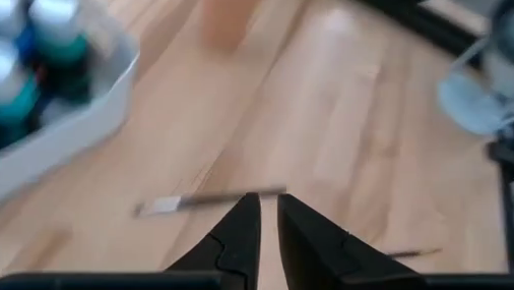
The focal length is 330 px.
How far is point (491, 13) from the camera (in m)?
0.37
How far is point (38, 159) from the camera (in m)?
0.24
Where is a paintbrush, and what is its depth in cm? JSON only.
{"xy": [167, 205], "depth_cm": 28.3}
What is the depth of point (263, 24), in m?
0.44
